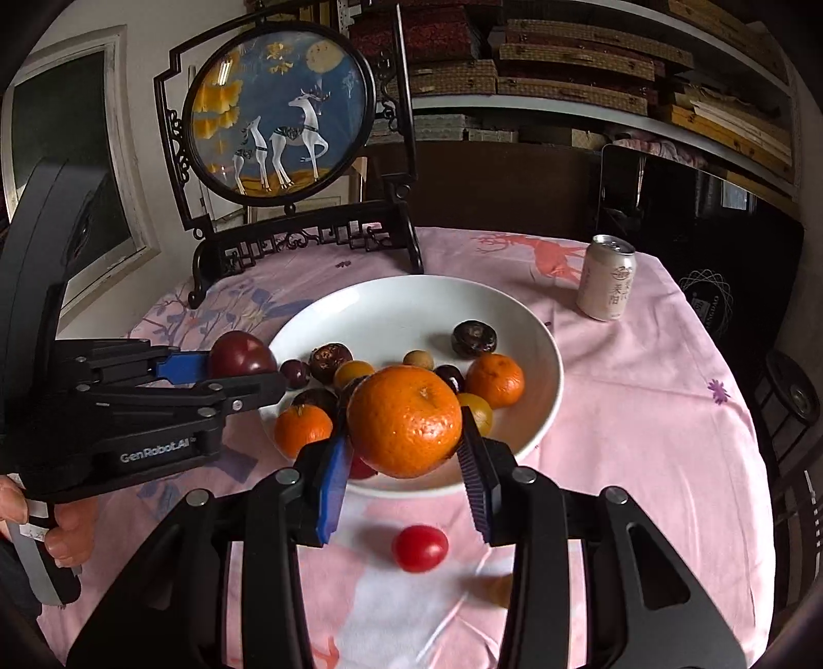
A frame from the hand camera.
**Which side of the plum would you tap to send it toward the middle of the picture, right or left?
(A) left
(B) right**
A

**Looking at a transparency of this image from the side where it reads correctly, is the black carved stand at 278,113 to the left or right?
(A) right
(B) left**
B

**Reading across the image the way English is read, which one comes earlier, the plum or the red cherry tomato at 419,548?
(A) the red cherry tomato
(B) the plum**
B

